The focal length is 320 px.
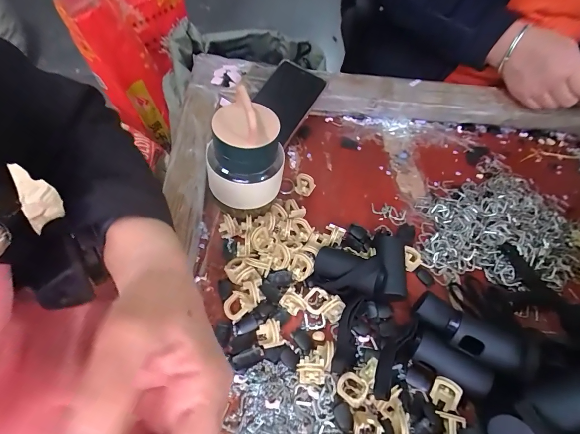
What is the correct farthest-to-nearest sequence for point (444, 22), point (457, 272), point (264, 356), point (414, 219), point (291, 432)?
1. point (444, 22)
2. point (414, 219)
3. point (457, 272)
4. point (264, 356)
5. point (291, 432)

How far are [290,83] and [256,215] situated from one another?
0.23m

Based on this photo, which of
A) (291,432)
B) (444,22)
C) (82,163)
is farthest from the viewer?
(444,22)

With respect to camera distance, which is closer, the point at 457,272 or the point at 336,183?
the point at 457,272

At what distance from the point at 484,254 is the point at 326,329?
20.0 centimetres

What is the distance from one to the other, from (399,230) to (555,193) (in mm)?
248

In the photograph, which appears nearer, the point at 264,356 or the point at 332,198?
the point at 264,356

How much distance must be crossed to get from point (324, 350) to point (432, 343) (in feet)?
0.31

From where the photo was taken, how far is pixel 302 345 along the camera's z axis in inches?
11.24

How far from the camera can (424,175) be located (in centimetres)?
42.6

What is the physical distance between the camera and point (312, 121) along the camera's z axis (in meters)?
0.47

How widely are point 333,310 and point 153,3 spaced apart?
938 millimetres

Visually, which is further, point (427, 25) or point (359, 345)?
point (427, 25)

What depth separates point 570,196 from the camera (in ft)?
1.40

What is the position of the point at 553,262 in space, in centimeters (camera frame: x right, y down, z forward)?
(29.9, 5.1, 35.8)

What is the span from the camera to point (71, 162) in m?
0.21

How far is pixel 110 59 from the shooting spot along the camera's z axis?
707mm

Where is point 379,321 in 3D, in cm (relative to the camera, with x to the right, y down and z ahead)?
(8.7, 10.1, 30.4)

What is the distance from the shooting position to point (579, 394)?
0.21 meters

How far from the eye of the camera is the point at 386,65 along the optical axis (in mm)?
741

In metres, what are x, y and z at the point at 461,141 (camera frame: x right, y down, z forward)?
(0.256, -0.113, 0.471)

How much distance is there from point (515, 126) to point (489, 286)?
0.29 meters

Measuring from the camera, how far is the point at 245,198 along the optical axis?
310 millimetres
